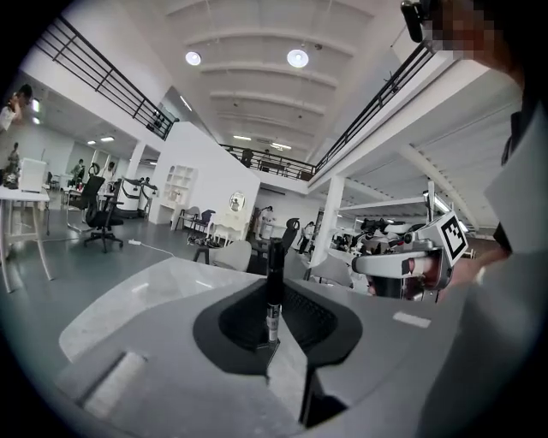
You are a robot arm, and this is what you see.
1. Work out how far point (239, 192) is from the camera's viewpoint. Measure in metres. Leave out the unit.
3.772
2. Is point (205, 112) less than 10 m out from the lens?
yep
